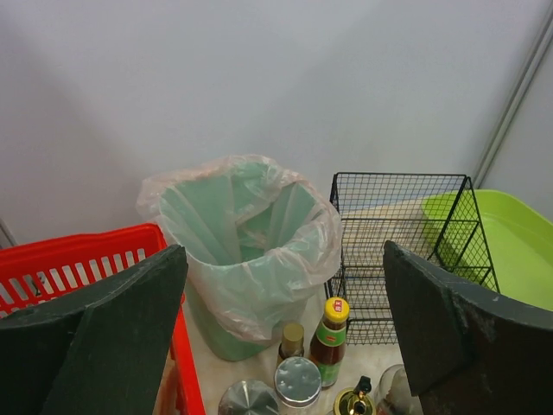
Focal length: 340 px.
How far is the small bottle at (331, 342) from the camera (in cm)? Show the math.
Actual size ≈ 4.8 cm
Opposite edges: (311, 341), (345, 344)
Size in the image = √((345 − 311)² + (344 − 341)²) = 34 px
Distance = focal length × actual size / size in the image = 340 × 4.8 / 34 = 48.0 cm
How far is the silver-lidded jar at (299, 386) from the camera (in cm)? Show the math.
Actual size ≈ 5.5 cm
Opposite edges: (275, 386), (320, 386)
Size in the image = 320 − 275 = 45 px
Distance = focal length × actual size / size in the image = 340 × 5.5 / 45 = 41.6 cm
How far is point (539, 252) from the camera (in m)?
0.792
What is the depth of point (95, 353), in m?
0.079
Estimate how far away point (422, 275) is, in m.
0.105
